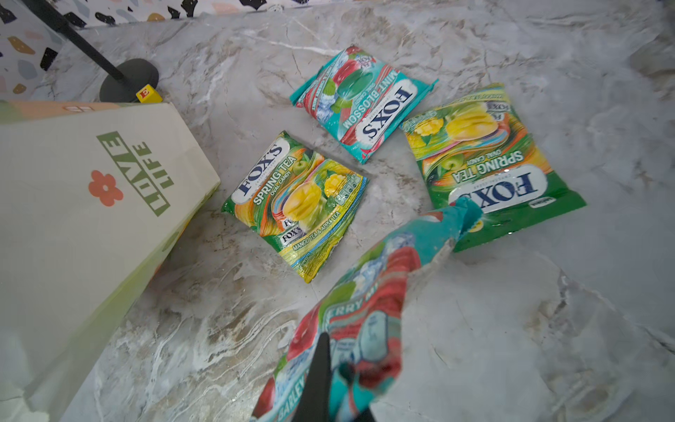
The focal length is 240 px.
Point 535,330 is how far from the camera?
around 22.1 cm
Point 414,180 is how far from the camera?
around 29.0 cm
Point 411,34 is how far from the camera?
around 36.8 cm
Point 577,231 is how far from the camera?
around 24.0 cm
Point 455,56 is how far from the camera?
around 33.9 cm
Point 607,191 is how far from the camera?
around 24.6 cm
